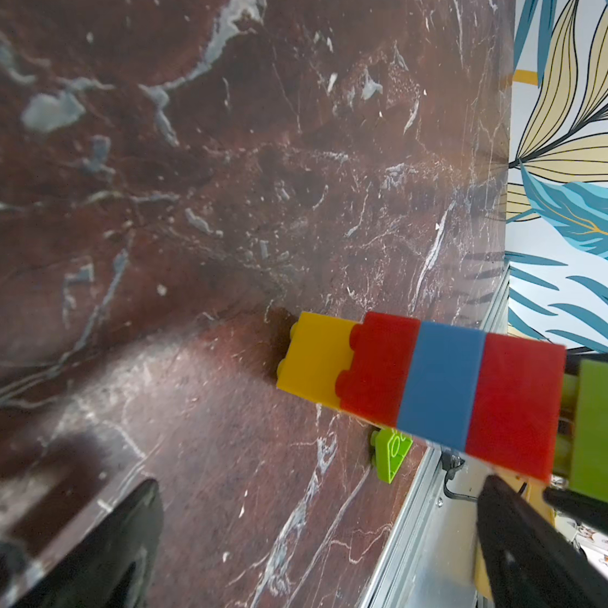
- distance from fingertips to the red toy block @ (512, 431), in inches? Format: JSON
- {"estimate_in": 2.0}
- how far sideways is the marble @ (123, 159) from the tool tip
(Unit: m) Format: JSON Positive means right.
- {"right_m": -0.052}
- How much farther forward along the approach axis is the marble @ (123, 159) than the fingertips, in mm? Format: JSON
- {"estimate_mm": 37}
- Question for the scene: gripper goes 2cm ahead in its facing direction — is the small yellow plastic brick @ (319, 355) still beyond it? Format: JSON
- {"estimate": true}
